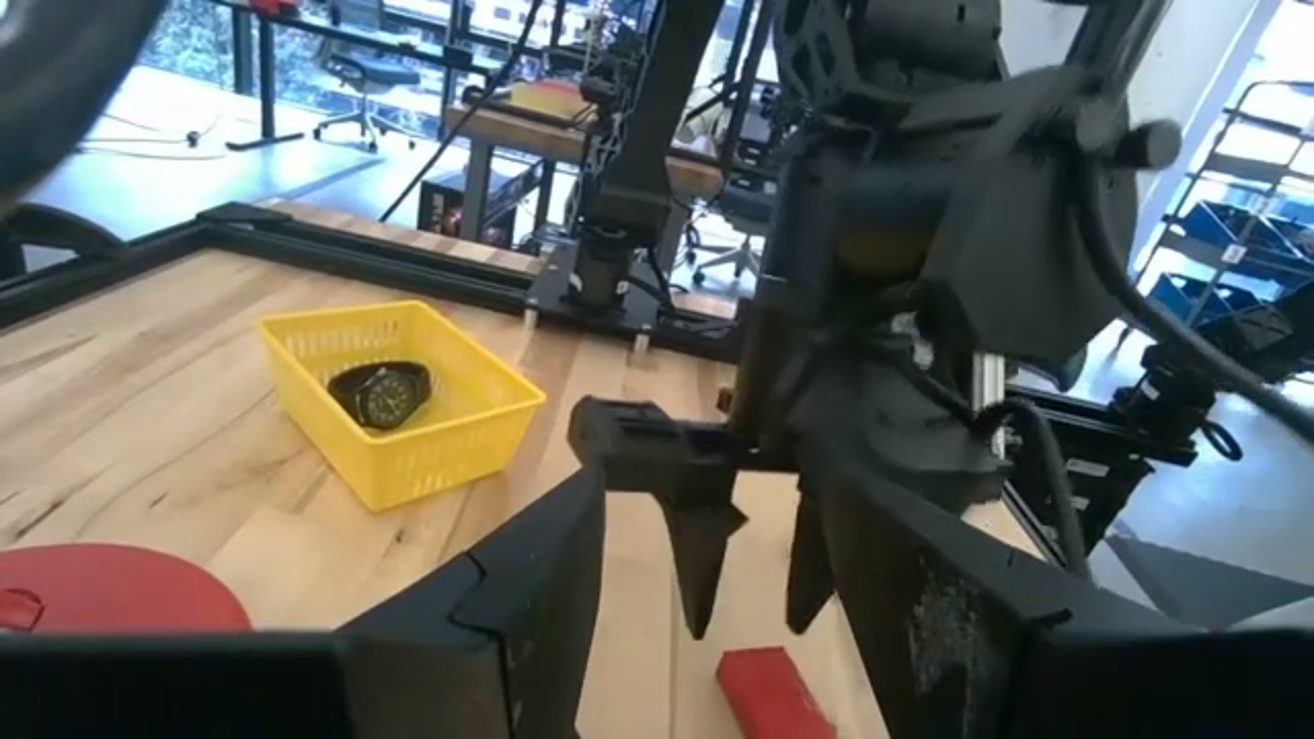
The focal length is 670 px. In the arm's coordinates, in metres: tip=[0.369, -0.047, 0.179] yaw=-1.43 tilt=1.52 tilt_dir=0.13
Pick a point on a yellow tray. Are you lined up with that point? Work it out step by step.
Yellow tray: at (401, 442)
Where the gripper would land if lowered vertically: below the image
Error right in the image ≈ -0.115 m
Error up in the image ≈ 0.202 m
Image right, in the arm's axes = (cos(yaw), sin(yaw)) = (cos(-1.43), sin(-1.43)) = (0.140, -0.990)
Image up, in the arm's axes = (-sin(yaw), cos(yaw)) = (0.990, 0.140)
Move = error right × image right + error up × image up = -0.115 × (0.140, -0.990) + 0.202 × (0.990, 0.140) = (0.184, 0.142) m
Target = tip + move = (0.369, -0.047) + (0.184, 0.142) = (0.553, 0.095) m
Distance to move = √(0.184² + 0.142²) = 0.232 m
Lined up (within 0.02 m)? 0.232 ≥ 0.02, so no
